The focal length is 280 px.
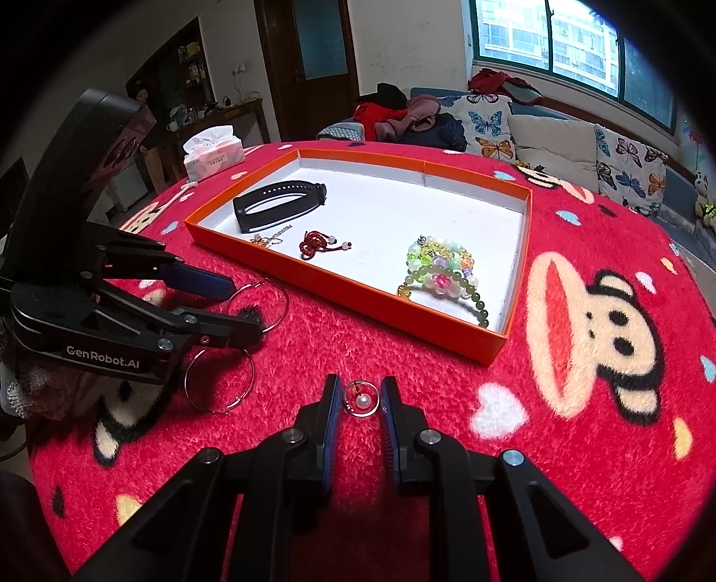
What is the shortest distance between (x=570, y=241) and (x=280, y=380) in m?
0.277

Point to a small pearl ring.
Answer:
(361, 400)

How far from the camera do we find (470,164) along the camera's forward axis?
0.330 meters

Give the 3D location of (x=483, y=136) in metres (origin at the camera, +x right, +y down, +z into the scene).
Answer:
(0.703, -0.979, 1.215)

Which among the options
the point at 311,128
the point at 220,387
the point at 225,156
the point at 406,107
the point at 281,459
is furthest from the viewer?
the point at 311,128

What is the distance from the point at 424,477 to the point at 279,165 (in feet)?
1.196

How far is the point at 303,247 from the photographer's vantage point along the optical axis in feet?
0.698

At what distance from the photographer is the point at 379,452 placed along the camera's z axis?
0.387 ft

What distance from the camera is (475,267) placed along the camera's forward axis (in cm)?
18.9

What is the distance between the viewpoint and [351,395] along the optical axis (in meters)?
0.139

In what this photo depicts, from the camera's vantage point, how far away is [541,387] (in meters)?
0.126

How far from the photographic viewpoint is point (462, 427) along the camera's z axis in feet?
0.396

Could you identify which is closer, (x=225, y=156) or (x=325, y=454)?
(x=325, y=454)

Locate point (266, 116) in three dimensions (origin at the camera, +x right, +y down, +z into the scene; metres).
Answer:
(-0.883, -1.840, 2.032)

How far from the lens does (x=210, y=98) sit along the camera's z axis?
195.4 centimetres

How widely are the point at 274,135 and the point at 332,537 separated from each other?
2867 millimetres

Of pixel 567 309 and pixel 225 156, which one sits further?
pixel 225 156

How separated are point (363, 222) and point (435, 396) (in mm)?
164
